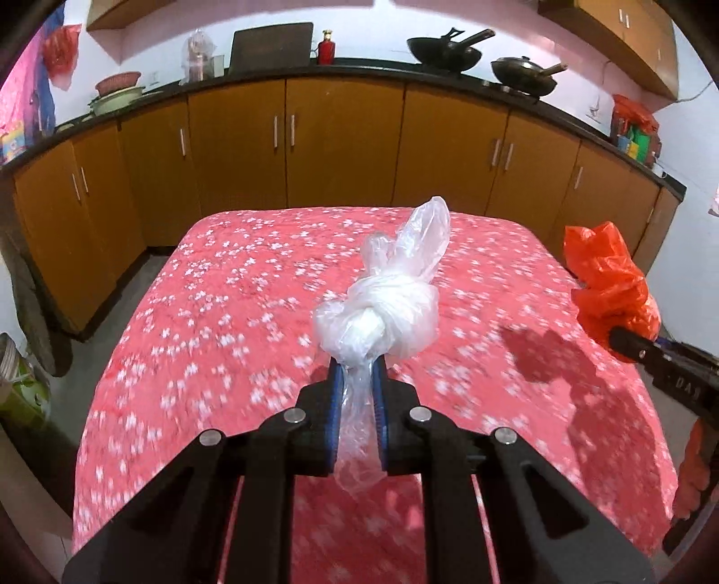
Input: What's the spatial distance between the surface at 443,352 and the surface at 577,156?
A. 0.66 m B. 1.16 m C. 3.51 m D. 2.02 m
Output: B
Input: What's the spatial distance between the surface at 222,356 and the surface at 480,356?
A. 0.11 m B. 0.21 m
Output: B
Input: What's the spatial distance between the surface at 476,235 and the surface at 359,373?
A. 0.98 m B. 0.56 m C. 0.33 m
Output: C
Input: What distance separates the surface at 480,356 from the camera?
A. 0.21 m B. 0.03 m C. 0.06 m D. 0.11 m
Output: A
